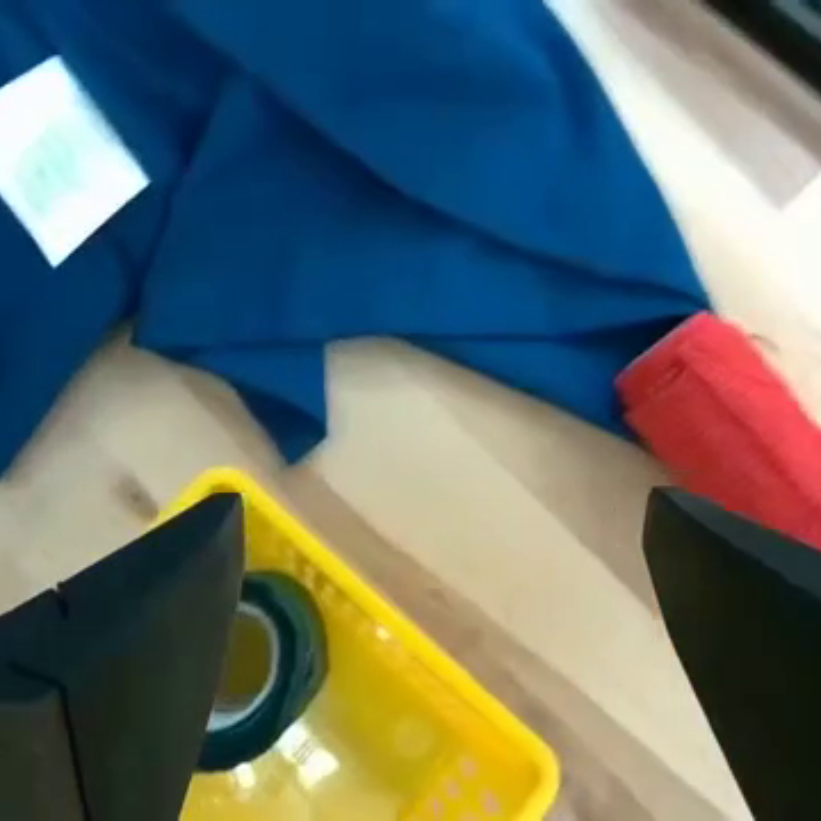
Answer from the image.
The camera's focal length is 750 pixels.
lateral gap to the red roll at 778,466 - 4in right
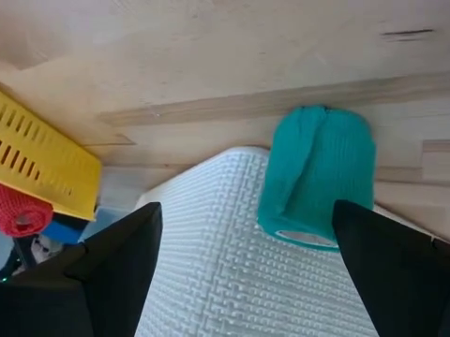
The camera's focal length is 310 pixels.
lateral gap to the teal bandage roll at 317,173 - 1in right
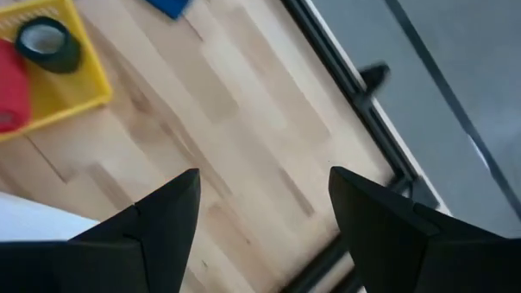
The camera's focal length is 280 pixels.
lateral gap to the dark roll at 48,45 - 8in left
